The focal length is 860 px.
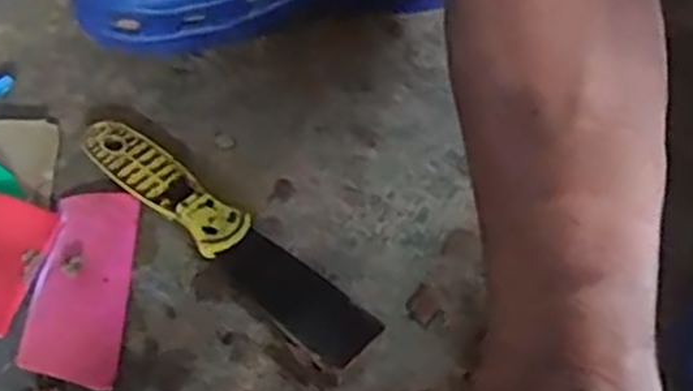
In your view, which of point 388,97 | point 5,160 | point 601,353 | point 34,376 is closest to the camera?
point 601,353

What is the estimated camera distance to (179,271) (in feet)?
1.396

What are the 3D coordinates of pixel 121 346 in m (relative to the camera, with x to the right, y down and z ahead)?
(-0.105, 0.070, 0.399)

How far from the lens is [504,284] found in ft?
0.920

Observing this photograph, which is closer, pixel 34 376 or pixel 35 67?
pixel 34 376

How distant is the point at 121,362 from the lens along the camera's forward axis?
0.393 m

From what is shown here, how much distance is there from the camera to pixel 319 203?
455 millimetres

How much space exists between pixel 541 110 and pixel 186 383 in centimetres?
20.5

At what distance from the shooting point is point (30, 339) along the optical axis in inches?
15.48

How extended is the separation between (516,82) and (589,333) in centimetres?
9.4

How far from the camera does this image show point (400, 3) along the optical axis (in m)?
0.520

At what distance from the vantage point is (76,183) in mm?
458

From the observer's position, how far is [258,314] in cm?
41.2

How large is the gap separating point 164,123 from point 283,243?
0.107 metres

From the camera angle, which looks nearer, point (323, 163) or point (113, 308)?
point (113, 308)

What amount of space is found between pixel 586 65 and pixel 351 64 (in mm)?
233

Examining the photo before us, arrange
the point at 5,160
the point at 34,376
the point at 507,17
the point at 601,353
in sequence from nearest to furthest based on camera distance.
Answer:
the point at 601,353 < the point at 507,17 < the point at 34,376 < the point at 5,160

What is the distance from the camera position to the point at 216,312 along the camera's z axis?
411mm

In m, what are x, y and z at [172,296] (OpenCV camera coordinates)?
(-0.085, 0.049, 0.416)

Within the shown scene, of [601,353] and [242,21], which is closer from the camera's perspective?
[601,353]

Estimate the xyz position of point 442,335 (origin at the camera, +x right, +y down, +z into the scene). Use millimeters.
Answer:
(46, 67, 409)

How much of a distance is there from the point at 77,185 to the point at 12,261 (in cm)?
5.6

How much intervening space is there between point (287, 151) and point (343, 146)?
3.1cm
